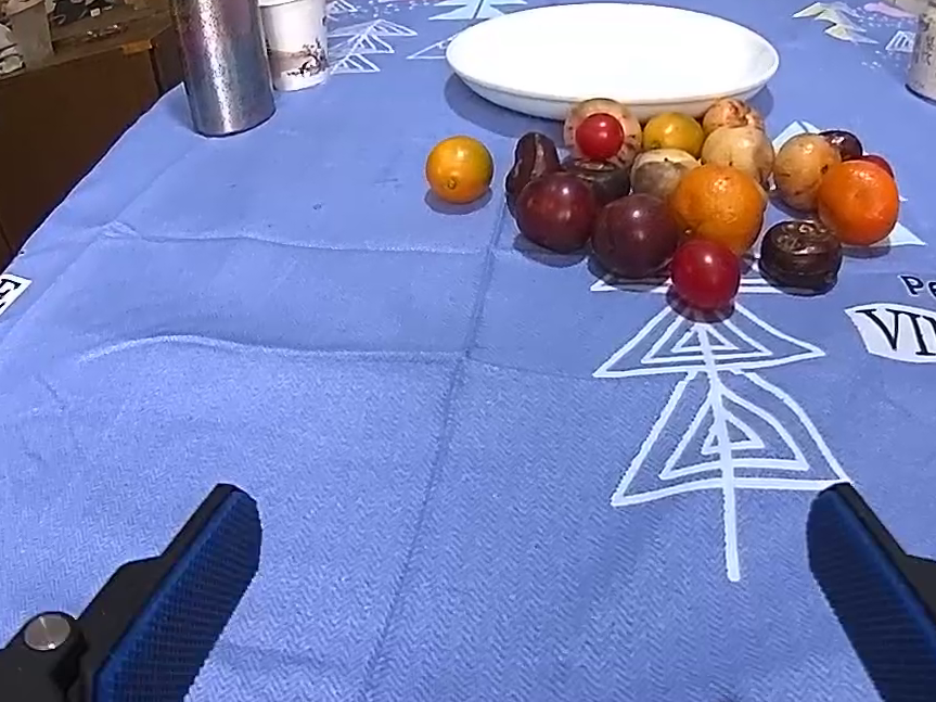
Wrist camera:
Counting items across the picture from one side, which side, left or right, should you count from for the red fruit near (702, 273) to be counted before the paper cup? Right.
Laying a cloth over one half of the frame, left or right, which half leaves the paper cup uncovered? Right.
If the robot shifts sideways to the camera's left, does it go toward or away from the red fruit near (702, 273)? Away from.
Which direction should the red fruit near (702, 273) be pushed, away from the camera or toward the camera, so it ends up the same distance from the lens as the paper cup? Away from the camera.
